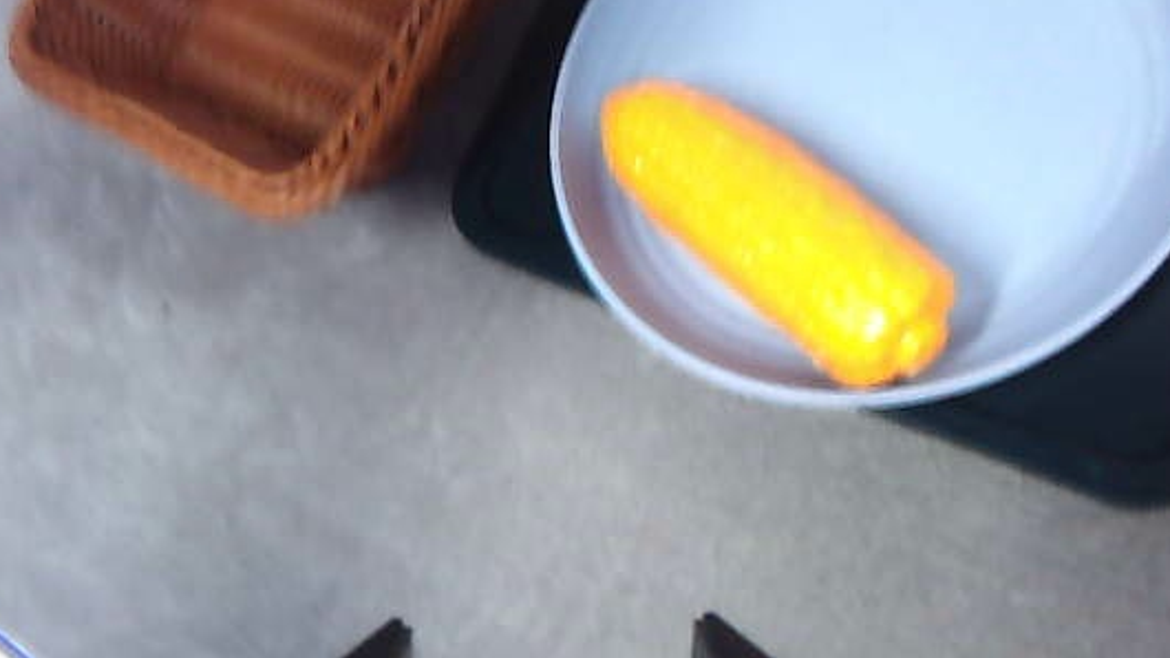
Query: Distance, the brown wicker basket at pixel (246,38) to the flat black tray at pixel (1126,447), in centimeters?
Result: 37.2
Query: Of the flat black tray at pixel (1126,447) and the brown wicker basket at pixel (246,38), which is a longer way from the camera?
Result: brown wicker basket
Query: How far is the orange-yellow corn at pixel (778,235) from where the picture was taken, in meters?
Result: 0.287
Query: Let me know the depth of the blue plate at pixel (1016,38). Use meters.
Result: 0.315
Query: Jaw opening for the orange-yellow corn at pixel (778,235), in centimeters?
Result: 4.4
